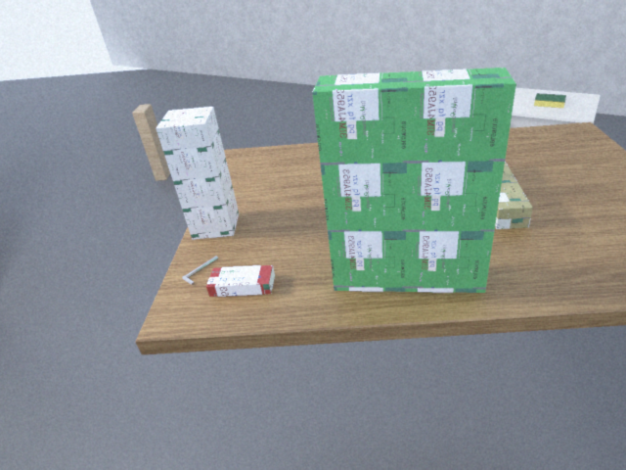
Which is farther out, point (368,285) or the box at (413,176)?
Options: point (368,285) | the box at (413,176)
Answer:
point (368,285)
How much distance separates the camera from point (195,228)?
Options: 1.295 meters | 0.776 meters
Answer:
0.776 meters
Estimate the distance that separates the box at (413,176) and point (406,248).
Options: 0.167 meters | 0.433 meters | 0.269 meters | 0.104 meters
Answer:
0.104 meters
Tell me how far it is between point (368,285) and point (177,220).
Options: 0.891 meters | 0.413 meters | 4.147 meters | 1.923 meters
Answer:
1.923 meters
Can you tell how far point (406,248) is from the camera?
Options: 0.582 meters | 0.180 meters | 0.323 meters
Answer:
0.582 meters
